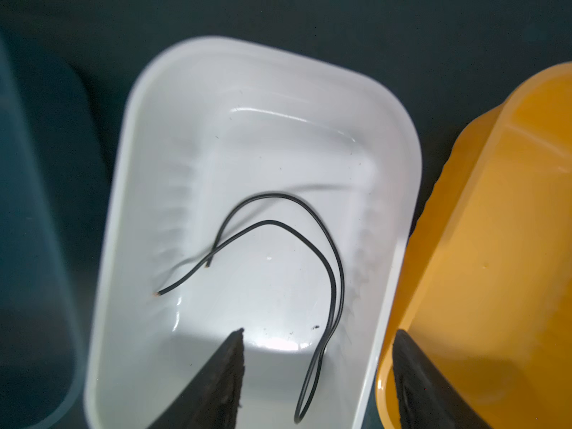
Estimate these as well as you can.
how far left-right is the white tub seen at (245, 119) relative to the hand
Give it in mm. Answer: left 52
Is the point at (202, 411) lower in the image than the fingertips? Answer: yes
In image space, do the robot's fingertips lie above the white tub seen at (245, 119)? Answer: no
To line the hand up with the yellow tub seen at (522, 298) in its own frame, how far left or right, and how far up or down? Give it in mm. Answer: right 177 and down 72
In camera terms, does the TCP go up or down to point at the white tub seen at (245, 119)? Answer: up
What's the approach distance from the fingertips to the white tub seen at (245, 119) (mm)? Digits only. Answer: 130
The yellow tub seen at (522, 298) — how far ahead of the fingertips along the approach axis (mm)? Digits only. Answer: 89
